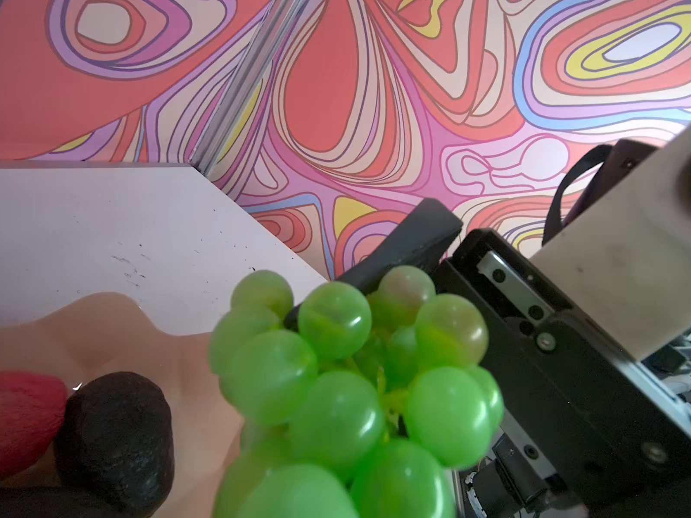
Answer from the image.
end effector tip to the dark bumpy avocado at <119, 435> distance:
7.7 in
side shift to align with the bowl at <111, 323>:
8.4 in to the left
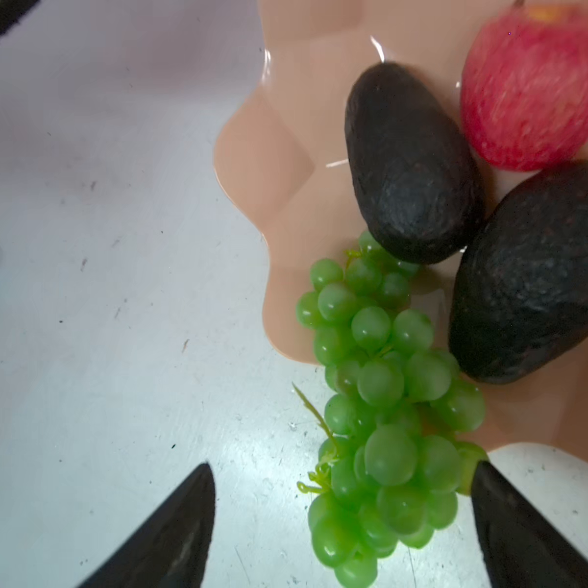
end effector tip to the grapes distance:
1.6 in
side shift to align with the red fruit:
2.8 in to the right
